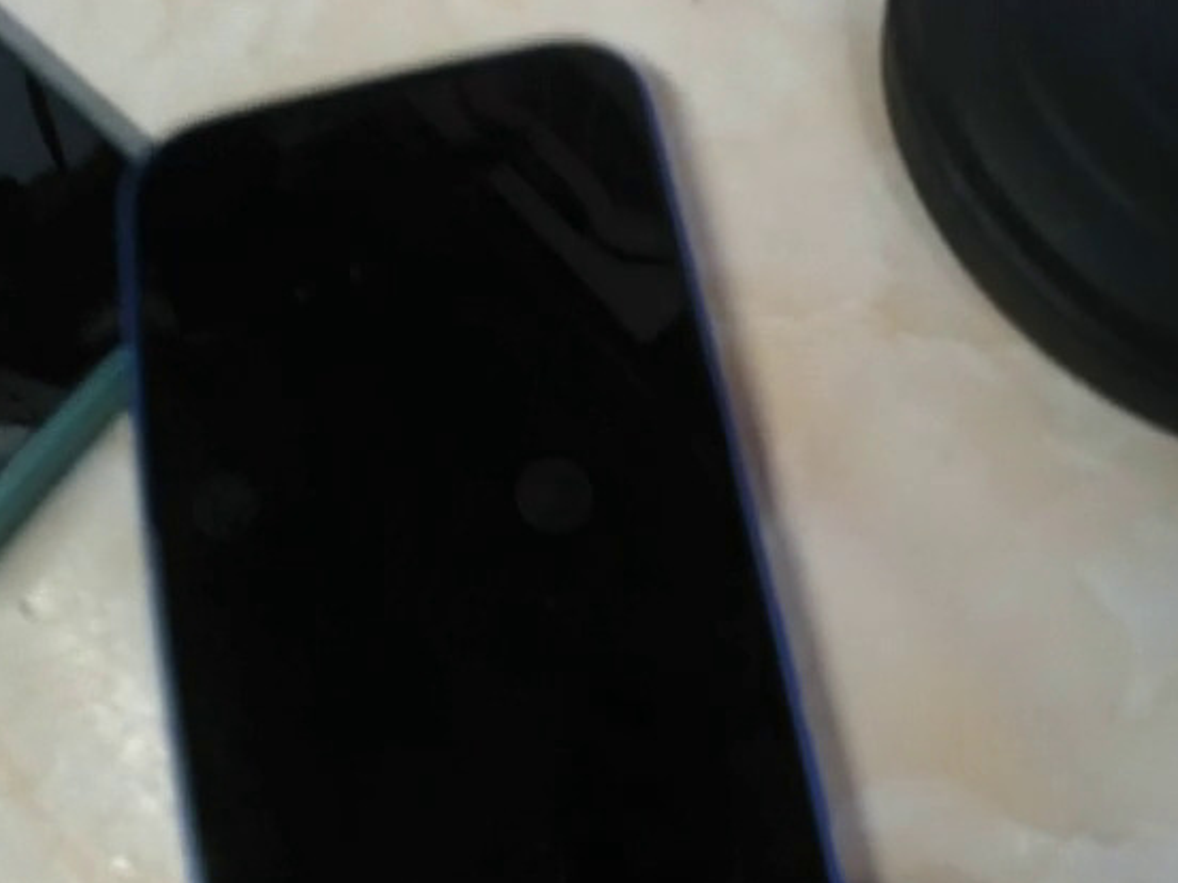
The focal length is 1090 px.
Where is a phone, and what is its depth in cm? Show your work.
Pixel: (498, 768)
Edge pixels: (160, 625), (750, 518)
Span in pixels = √((750 - 160)² + (625 - 518)²) = 600 px
Actual span ≈ 7.0 cm
Depth = focal length × actual span / span in pixels = 1090 × 7.0 / 600 = 12.7 cm
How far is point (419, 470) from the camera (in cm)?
12.5
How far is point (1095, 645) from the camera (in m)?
0.119
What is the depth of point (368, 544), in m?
0.123
